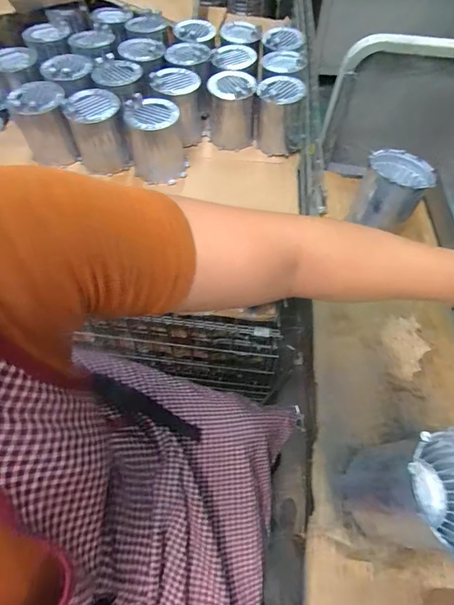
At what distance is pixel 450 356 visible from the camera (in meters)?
0.502

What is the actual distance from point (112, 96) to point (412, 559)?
0.745 metres

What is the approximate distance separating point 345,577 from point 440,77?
0.650m

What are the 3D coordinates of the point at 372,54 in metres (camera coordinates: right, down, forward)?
(0.210, -0.357, 0.480)

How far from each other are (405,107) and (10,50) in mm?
713

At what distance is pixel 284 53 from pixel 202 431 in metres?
0.716

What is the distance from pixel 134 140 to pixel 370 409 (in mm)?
548

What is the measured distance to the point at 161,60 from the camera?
2.150 feet

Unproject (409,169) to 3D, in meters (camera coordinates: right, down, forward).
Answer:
(0.282, -0.209, 0.538)

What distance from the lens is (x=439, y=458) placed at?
37.8 centimetres

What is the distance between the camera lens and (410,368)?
0.493 m

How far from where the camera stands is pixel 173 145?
0.669m

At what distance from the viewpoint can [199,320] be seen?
0.864 metres

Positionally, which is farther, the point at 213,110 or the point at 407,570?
the point at 213,110

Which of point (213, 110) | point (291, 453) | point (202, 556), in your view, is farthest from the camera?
point (291, 453)

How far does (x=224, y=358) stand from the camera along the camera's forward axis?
106.3 centimetres

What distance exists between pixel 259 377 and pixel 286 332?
0.250 metres

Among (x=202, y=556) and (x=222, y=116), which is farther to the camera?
(x=222, y=116)

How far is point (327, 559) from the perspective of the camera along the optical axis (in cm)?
40.1

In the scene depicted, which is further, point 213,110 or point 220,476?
point 213,110

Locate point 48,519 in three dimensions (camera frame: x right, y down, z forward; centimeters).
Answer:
(-12.0, 14.4, 27.6)

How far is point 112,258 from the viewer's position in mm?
221

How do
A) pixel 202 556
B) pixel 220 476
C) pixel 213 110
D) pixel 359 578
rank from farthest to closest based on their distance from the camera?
pixel 213 110 → pixel 220 476 → pixel 202 556 → pixel 359 578
